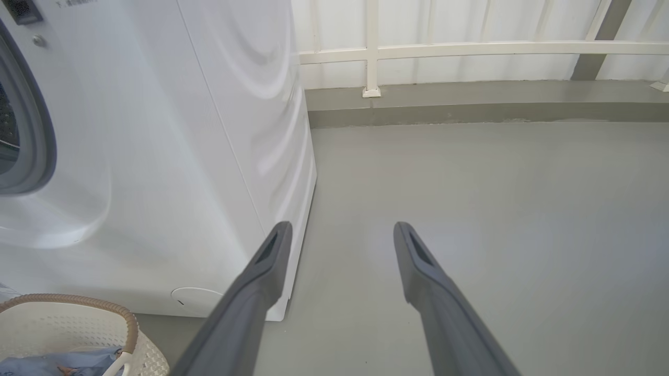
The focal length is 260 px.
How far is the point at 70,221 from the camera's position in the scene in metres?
0.294

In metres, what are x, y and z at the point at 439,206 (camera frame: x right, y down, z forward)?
(0.238, 0.038, 0.594)

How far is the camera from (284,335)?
0.407m

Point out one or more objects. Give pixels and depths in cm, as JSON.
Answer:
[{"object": "white railing", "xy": [371, 51], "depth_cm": 82.7}]

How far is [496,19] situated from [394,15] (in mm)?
327

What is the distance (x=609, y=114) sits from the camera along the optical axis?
83.1 cm

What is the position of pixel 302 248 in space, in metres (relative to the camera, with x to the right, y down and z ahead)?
(-0.069, 0.124, 0.535)

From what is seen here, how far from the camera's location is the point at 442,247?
0.506 metres

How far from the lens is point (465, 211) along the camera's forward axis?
0.576 meters

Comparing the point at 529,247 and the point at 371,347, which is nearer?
the point at 371,347

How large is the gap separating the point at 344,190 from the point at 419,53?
21.30 inches

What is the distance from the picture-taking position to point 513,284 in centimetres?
43.4

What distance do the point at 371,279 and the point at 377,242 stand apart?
0.086 m

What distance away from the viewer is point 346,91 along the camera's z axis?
1.007m

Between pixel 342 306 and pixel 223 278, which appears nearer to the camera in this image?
pixel 223 278

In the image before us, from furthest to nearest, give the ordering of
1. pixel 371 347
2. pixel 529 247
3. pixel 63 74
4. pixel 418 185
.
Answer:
pixel 418 185 → pixel 529 247 → pixel 371 347 → pixel 63 74

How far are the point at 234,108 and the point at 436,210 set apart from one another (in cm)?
48.4

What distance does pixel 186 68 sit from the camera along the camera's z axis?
7.28 inches
